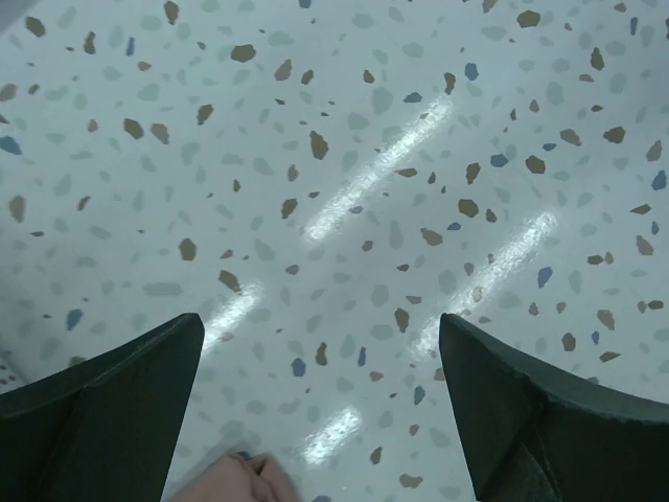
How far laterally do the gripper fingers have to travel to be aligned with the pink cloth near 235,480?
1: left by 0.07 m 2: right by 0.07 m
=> 1
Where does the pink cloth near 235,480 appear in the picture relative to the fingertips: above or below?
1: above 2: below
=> 2
